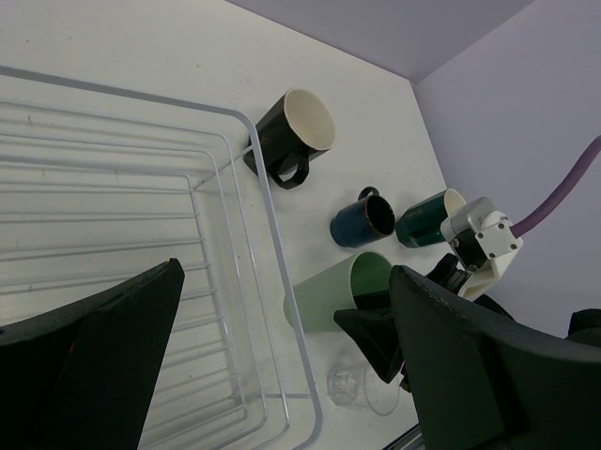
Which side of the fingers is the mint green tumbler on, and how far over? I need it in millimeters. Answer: 36 to the right
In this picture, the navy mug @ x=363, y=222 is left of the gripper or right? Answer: right
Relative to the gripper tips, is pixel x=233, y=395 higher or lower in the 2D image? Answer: lower
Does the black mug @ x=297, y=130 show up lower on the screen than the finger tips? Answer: no
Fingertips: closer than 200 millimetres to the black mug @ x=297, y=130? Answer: no
